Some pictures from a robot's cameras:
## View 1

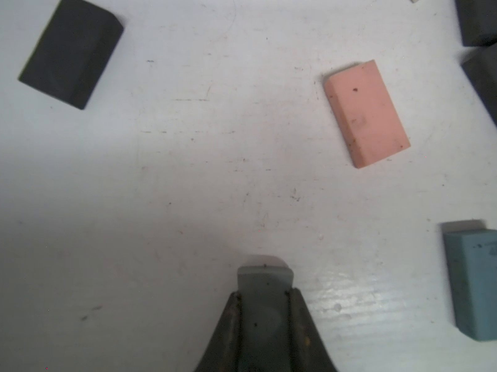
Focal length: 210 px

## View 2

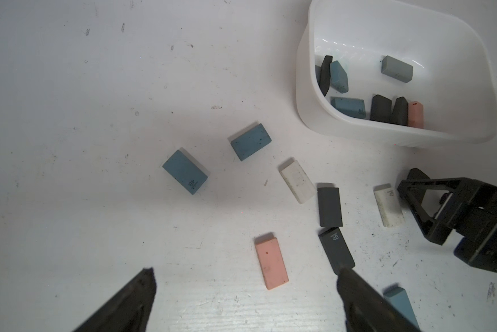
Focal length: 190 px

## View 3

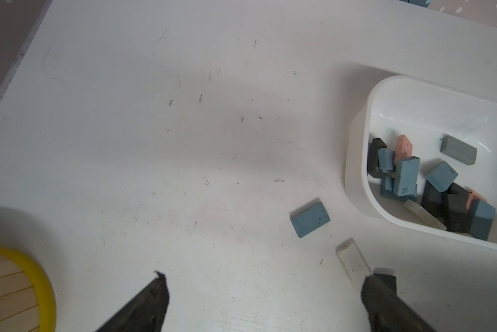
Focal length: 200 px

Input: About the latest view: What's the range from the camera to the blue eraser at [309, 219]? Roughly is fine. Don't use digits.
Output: twenty-five centimetres
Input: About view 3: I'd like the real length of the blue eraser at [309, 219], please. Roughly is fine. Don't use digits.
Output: five centimetres
